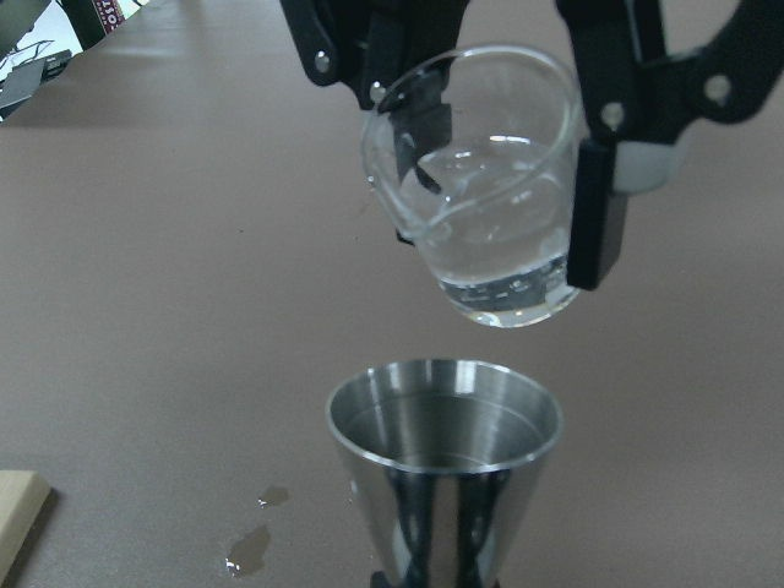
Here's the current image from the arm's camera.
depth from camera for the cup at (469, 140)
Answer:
13.9 centimetres.
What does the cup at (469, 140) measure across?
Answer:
4.7 centimetres.
